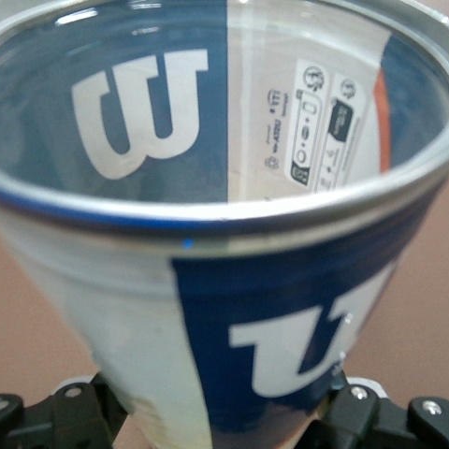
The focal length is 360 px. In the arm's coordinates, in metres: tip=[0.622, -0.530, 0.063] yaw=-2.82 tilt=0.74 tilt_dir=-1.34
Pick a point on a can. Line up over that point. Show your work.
Can: at (211, 175)
Going straight down, the gripper lands at: (224, 397)
Error right in the image ~ -0.009 m
Error up in the image ~ 0.073 m
Image right, in the arm's axes = (cos(yaw), sin(yaw)) = (cos(-2.82), sin(-2.82)) = (-0.949, -0.316)
Image up, in the arm's axes = (-sin(yaw), cos(yaw)) = (0.316, -0.949)
Move = error right * image right + error up * image up = -0.009 * (-0.949, -0.316) + 0.073 * (0.316, -0.949) = (0.032, -0.066) m
Goal = tip + move = (0.622, -0.530) + (0.032, -0.066) = (0.654, -0.596) m
Distance to move = sqrt(0.032**2 + (-0.066)**2) = 0.073 m
Lined up before moving (within 0.02 m)? 0.073 >= 0.02, so no
